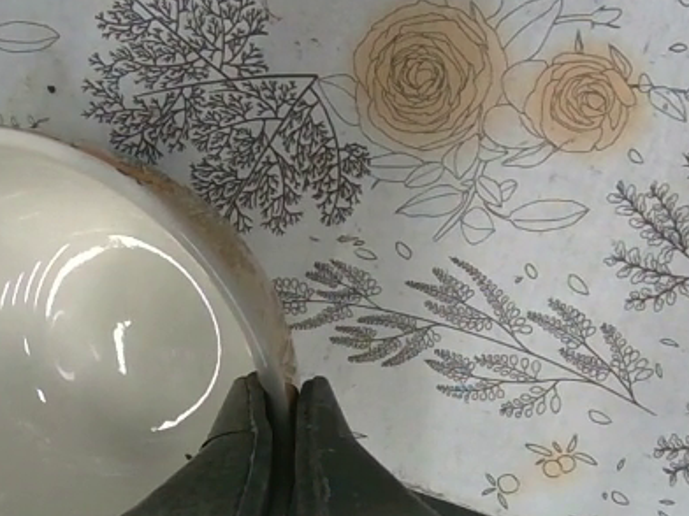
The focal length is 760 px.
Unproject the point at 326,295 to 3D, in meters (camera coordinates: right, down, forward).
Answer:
(-0.006, 0.010, 0.208)

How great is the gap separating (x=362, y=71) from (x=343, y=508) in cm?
14.7

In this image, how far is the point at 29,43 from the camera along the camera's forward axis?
0.672 feet

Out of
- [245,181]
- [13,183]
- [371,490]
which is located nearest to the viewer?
[371,490]

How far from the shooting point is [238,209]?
0.680 ft

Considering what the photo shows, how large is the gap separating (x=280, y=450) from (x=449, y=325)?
0.371ft

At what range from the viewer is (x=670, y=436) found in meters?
0.210

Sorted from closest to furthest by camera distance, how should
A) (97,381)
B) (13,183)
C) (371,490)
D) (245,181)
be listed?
(371,490) → (13,183) → (97,381) → (245,181)

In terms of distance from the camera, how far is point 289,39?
0.206 meters

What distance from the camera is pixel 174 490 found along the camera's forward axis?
0.287 feet

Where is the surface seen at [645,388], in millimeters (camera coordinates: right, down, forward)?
(81, 36, 210)

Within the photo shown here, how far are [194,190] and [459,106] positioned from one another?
0.075m

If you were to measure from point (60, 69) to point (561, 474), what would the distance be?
0.177 meters

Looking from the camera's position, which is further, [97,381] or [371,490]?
[97,381]

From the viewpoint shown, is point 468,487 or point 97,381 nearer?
point 97,381

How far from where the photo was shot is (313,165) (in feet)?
0.679

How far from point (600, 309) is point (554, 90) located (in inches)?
2.35

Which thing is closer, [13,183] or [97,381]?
[13,183]

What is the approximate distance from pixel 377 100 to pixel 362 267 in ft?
0.147

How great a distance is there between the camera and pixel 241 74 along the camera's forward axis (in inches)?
8.11

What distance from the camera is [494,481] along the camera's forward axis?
0.690 ft

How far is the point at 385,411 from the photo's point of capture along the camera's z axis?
209 millimetres

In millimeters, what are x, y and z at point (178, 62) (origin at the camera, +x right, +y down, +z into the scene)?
(-45, -53, 206)
